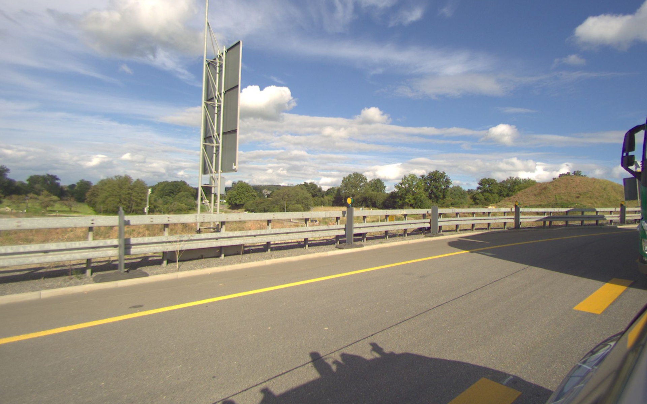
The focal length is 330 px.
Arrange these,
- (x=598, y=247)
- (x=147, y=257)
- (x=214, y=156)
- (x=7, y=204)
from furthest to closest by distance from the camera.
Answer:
1. (x=7, y=204)
2. (x=598, y=247)
3. (x=214, y=156)
4. (x=147, y=257)

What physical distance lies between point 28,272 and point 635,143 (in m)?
11.5

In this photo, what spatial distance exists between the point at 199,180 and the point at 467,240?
9601mm

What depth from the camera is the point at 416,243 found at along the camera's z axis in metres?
11.5

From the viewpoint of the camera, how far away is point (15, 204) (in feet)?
245

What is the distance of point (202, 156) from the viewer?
823 centimetres

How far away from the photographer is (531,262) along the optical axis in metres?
7.99

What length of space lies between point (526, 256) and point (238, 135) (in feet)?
26.5

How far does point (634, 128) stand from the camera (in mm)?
6081

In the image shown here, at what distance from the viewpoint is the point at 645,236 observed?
5757mm

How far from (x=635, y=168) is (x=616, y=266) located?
2.72 meters

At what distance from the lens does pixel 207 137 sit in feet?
30.3

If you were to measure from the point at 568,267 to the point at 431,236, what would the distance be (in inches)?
231

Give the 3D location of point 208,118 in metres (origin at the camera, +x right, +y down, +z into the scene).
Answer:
(-2.78, -1.94, 8.42)

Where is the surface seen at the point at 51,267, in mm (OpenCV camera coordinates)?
(-5334, 1329, 6662)

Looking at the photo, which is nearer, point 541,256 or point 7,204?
point 541,256

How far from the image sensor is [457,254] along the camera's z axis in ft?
30.7

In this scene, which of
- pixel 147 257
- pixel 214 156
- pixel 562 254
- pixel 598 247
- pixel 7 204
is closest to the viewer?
pixel 147 257

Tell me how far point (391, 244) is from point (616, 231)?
13235 millimetres

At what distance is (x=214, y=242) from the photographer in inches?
293

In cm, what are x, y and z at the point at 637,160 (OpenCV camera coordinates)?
(579, -66, 609)

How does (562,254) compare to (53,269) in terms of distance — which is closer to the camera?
(53,269)

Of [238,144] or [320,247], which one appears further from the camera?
[320,247]
